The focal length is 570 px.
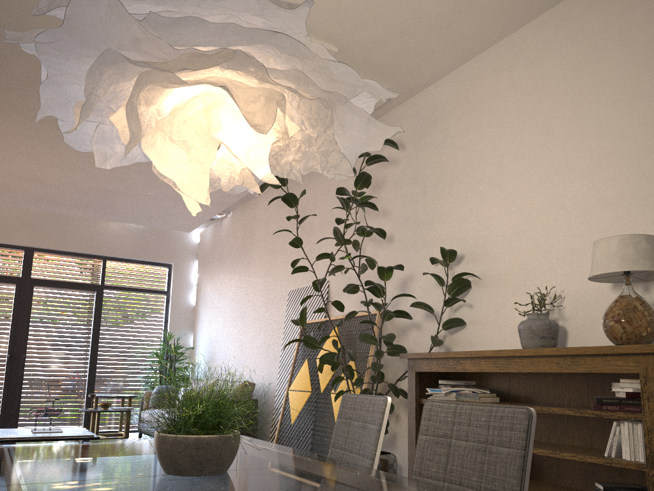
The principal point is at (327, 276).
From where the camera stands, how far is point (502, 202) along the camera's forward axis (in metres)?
4.13

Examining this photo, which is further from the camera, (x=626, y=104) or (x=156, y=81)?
(x=626, y=104)

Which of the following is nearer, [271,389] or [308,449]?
[308,449]

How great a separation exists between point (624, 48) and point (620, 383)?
2033 mm

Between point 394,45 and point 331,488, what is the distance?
3.86 metres

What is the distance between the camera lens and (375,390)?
446 cm

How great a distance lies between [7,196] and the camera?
8.10 metres

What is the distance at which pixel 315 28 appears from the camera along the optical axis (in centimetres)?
423

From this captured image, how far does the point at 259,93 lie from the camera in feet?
4.84

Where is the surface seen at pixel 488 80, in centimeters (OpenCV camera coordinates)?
(125, -152, 440)

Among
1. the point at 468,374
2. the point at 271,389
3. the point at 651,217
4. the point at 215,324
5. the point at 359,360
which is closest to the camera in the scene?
the point at 651,217

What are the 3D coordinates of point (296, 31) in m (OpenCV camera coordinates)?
(-0.08, -0.62, 1.44)

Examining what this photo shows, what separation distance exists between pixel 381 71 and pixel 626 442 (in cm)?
340

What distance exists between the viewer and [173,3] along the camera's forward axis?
132 centimetres

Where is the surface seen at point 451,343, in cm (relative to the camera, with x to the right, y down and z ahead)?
(98, 52, 443)

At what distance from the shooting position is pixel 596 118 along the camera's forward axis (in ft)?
11.6

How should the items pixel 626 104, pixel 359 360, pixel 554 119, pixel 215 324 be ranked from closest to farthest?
pixel 626 104, pixel 554 119, pixel 359 360, pixel 215 324

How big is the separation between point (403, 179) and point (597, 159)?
196 cm

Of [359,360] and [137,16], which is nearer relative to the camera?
[137,16]

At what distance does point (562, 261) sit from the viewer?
11.9 ft

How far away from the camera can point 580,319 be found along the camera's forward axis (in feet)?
11.4

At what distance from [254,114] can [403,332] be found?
3.70 meters

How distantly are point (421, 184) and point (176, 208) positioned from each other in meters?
4.69
